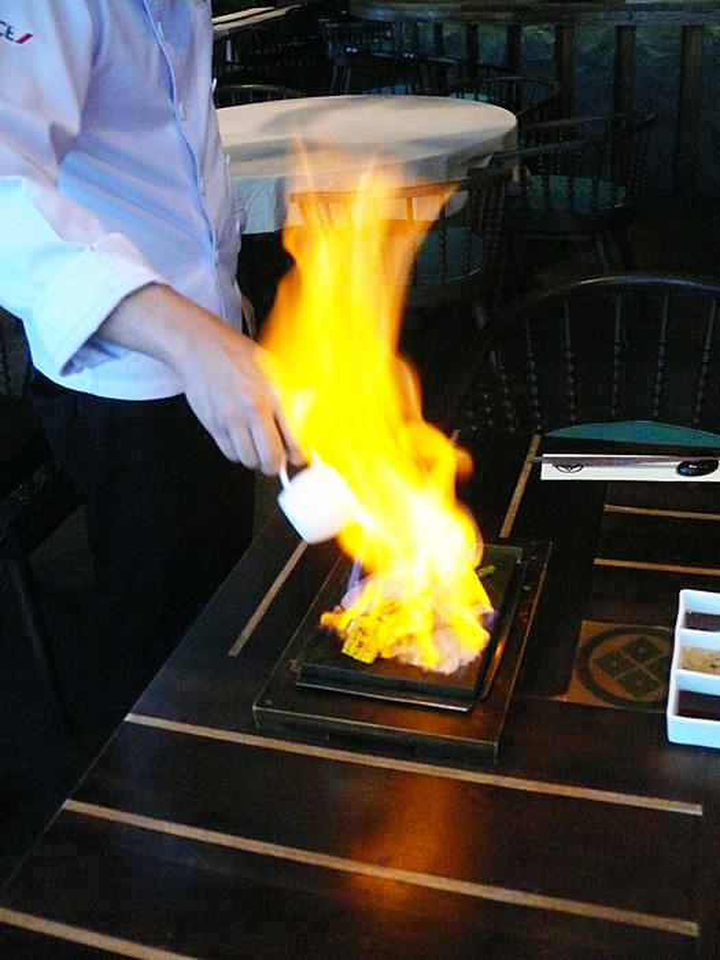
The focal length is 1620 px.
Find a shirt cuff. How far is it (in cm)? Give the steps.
Position in the image: (89, 301)
Opposite edges: (50, 357), (129, 242)
Apparent span = √((129 − 50)² + (357 − 242)²) = 140 px
Physical span ≈ 14.9 cm
Distance from the camera = focal length × physical span / apparent span = 1620 × 14.9 / 140 = 172.4 cm
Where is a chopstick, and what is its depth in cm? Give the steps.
Position in the image: (615, 460)
Opposite edges: (531, 460), (716, 458)
Apparent span = √((716 − 531)² + (460 − 458)²) = 185 px
Physical span ≈ 23.7 cm
Distance from the camera = focal length × physical span / apparent span = 1620 × 23.7 / 185 = 207.5 cm
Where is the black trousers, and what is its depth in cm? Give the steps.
Position in the image: (146, 524)
Opposite edges: (132, 702), (135, 401)
Apparent span = √((135 − 132)² + (702 − 401)²) = 301 px
Physical span ≈ 43.1 cm
Distance from the camera = focal length × physical span / apparent span = 1620 × 43.1 / 301 = 232.0 cm
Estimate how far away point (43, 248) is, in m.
1.743
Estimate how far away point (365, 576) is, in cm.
185.6
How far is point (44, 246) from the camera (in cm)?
174.0
